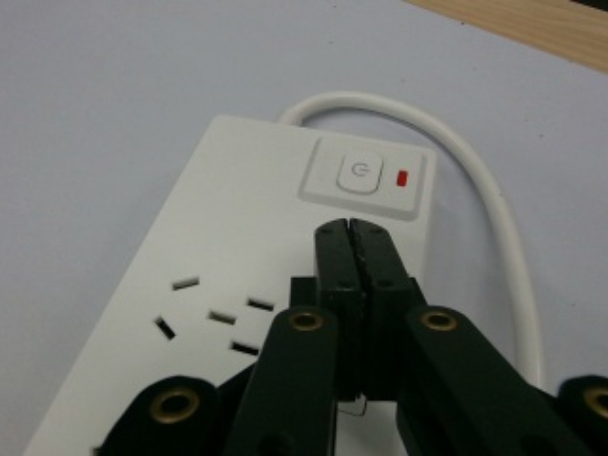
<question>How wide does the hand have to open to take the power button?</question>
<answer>0.5 inches.</answer>
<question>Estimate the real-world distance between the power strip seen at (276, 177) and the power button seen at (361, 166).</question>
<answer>1.1 inches.</answer>
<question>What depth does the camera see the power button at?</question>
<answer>5.4 inches.</answer>
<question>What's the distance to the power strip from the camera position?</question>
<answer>5.5 inches.</answer>
